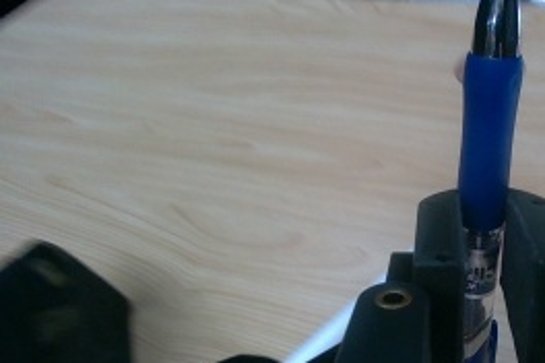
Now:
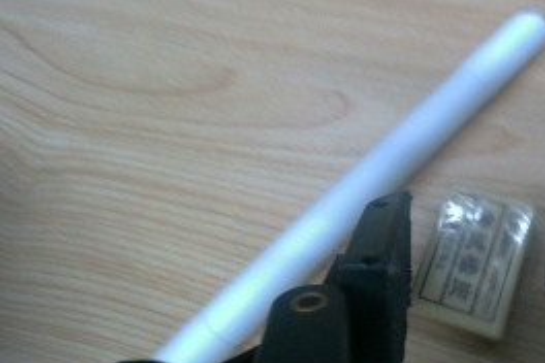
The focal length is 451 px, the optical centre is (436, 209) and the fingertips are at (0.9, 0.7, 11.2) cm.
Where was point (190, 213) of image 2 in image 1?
[272, 316]
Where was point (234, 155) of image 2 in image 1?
[297, 283]
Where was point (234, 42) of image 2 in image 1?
[303, 218]
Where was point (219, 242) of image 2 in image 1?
[288, 332]
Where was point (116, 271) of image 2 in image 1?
[229, 348]
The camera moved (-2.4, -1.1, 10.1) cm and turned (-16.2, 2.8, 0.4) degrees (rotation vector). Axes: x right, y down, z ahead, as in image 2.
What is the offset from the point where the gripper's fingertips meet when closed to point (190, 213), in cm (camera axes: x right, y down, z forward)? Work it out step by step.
Match in image 1: (272, 316)
Lens distortion: small
Without the rotation = (272, 316) rotated by (16.2, -2.8, -0.4) degrees = (252, 188)
Disparity in x = 252 − 190 = 62 px
Pixels from centre = 252 − 436 = -184 px
Depth = (focal length × move right − pixels from centre × move ahead) / disparity = (451 × (-2.4) − (-184) × 10.1) / 62 = (-1082.4 − (-1858.4)) / 62 = 776 / 62 = 12.5 cm
Right of the camera = (x − centre x) × depth / focal length = (190 − 436) × 12.5 / 451 = -6.8 cm
Down from the camera = (y − centre y) × depth / focal length = (213 − 209) × 12.5 / 451 = 0.1 cm
Offset = (right, down, depth) − fingertips = (-6.8, 0.1, 12.5) − (0.9, 0.7, 11.2) = (-7.7, -0.6, 1.3) cm
Between the fingers? no
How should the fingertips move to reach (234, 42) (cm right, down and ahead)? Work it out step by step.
Match in image 1: (303, 218)
Lens distortion: small
Without the rotation = (303, 218) rotated by (16.2, -2.8, -0.4) degrees = (273, 88)
Disparity in y = 88 − 42 = 46 px
Pixels from centre = 88 − 209 = -121 px
Depth = (focal length × move down − pixels from centre × move ahead) / disparity = (451 × (-1.1) − (-121) × 10.1) / 46 = (-496.1 − (-1222.1)) / 46 = 726 / 46 = 15.8 cm
Right of the camera = (x − centre x) × depth / focal length = (234 − 436) × 15.8 / 451 = -7.1 cm
Down from the camera = (y − centre y) × depth / focal length = (42 − 209) × 15.8 / 451 = -5.9 cm
Offset = (right, down, depth) − fingertips = (-7.1, -5.9, 15.8) − (0.9, 0.7, 11.2) = (-8.0, -6.6, 4.6) cm
Between the fingers? no
